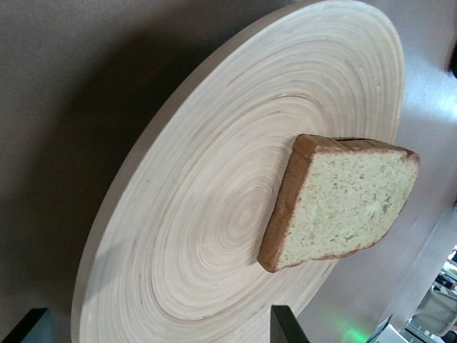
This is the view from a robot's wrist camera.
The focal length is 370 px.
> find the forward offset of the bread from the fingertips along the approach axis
0.135 metres
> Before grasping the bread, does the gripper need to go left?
nope
